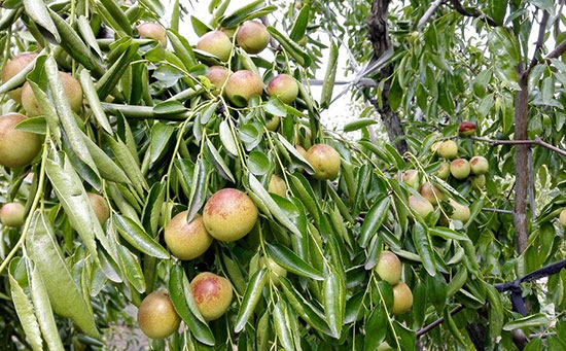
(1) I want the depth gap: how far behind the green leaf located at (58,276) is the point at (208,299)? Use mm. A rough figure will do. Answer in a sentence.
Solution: Seen from the camera, the point at (208,299) lies further off than the green leaf located at (58,276) by about 90mm.
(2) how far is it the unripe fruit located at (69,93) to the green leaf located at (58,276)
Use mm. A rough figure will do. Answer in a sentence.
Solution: The unripe fruit located at (69,93) and the green leaf located at (58,276) sit about 125mm from each other.
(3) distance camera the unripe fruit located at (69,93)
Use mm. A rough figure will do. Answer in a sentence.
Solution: The camera sees the unripe fruit located at (69,93) at a depth of 502mm.
